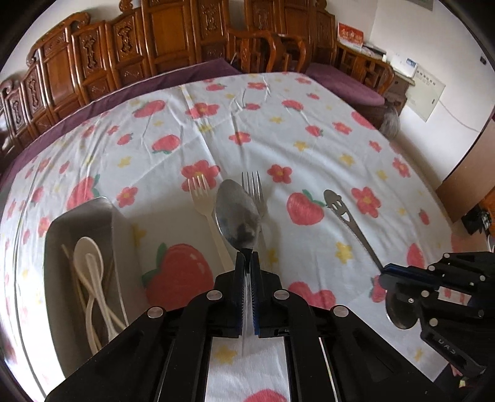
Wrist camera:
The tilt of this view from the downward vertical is 33 degrees.
